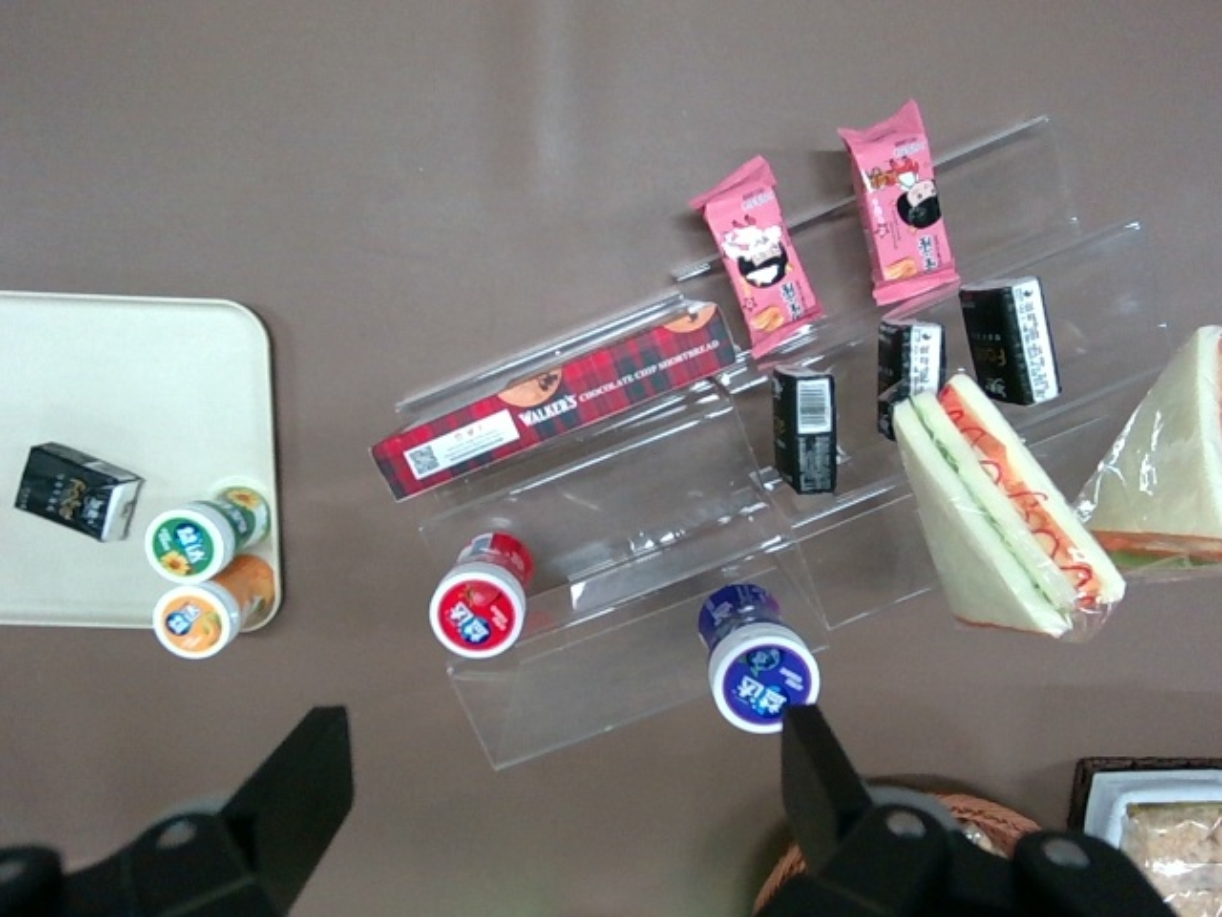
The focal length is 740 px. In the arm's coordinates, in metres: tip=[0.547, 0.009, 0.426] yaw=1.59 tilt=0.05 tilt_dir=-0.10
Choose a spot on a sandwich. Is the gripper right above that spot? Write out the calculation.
Sandwich: at (1020, 564)
Spot straight below the gripper: (612, 431)
Gap right in the picture: about 0.205 m
Gap up in the picture: about -0.039 m
Picture right, in the arm's axes = (cos(yaw), sin(yaw)) = (cos(1.59), sin(1.59)) = (-0.019, 1.000)
Picture up, in the arm's axes = (-sin(yaw), cos(yaw)) = (-1.000, -0.019)
Move = gap right * picture right + gap up * picture up = 0.205 * (-0.019, 1.000) + (-0.039) * (-1.000, -0.019) = (0.035, 0.206) m
Target = tip + move = (0.547, 0.009) + (0.035, 0.206) = (0.582, 0.215) m
Length of the move = sqrt(0.035^2 + 0.206^2) = 0.209 m
Lined up (within 0.02 m)? 0.209 >= 0.02, so no
